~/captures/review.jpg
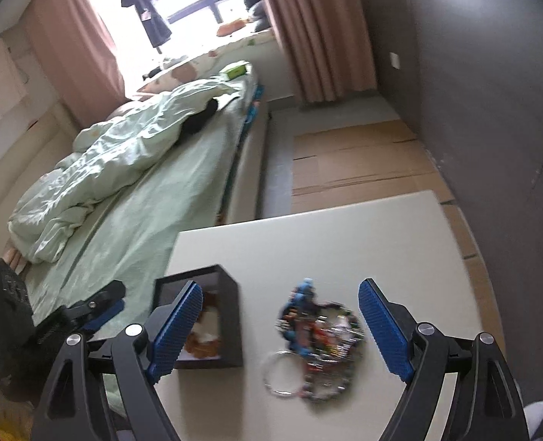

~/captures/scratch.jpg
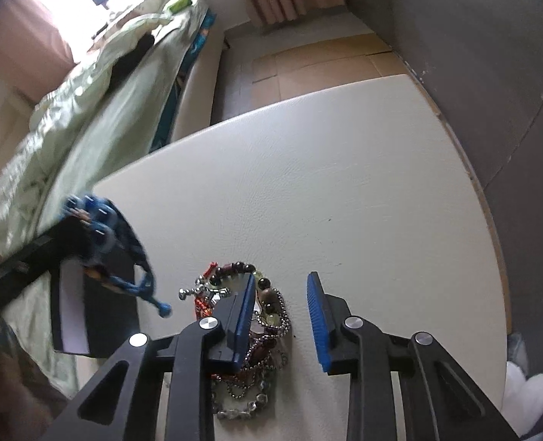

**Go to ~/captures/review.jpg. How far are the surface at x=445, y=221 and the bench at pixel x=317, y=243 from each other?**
18.5 cm.

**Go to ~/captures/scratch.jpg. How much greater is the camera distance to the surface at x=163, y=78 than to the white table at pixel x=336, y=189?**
37.1 cm.

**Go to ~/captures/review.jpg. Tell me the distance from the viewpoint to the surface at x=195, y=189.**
52.7 cm.

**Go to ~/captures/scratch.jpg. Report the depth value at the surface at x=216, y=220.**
18.3 cm.

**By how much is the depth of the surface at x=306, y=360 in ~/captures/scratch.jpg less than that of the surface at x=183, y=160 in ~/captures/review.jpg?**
49.6 cm.

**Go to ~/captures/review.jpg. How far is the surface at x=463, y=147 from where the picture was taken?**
58.9 cm.

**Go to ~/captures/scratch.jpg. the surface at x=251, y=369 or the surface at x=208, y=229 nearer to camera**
The surface at x=251, y=369.

